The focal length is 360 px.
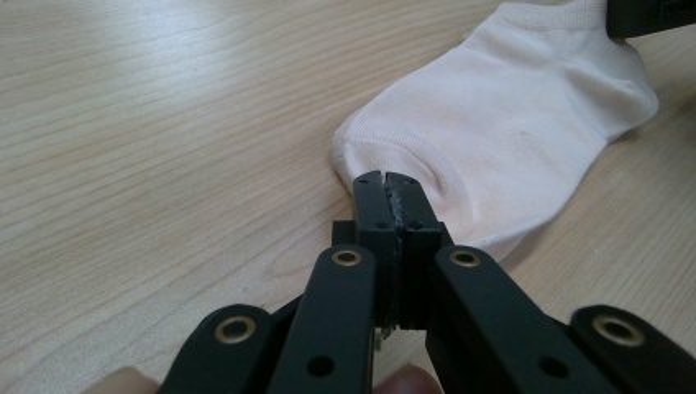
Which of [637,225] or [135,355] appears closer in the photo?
[135,355]

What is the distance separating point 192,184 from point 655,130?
24.2 cm

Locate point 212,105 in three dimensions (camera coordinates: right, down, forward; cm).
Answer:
(-5.7, -3.9, 15.0)

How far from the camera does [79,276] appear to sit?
10.6 centimetres

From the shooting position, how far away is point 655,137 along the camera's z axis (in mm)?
196

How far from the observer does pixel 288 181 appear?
137 millimetres

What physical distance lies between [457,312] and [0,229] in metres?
0.135

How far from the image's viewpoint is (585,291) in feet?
0.445

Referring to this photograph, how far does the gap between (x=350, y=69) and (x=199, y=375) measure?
0.157 m

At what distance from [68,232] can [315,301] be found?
9.7 cm

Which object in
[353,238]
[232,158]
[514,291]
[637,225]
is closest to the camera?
[514,291]

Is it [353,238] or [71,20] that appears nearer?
[353,238]

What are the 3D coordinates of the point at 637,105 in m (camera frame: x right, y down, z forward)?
(0.147, -0.046, 0.179)

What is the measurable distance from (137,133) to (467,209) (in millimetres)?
127

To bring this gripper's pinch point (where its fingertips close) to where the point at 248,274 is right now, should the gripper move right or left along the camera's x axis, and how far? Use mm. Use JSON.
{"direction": "left", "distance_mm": 42}

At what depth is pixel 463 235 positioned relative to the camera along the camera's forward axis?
120mm

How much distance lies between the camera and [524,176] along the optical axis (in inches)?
5.91

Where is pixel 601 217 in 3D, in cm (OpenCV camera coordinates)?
(11.2, 0.9, 15.7)

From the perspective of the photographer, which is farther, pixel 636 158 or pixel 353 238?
pixel 636 158

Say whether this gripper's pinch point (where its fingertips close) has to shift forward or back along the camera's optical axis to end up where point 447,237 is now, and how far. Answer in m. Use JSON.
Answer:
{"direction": "back", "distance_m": 0.024}

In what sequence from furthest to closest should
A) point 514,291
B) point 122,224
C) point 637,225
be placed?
point 637,225, point 122,224, point 514,291

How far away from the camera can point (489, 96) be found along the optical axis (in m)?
0.170

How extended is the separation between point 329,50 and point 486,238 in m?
0.124

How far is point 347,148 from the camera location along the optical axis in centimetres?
12.9

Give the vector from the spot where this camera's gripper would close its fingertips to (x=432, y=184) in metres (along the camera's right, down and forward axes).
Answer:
(0.021, -0.012, 0.015)

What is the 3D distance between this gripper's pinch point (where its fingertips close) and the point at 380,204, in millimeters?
22

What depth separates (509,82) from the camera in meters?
0.178
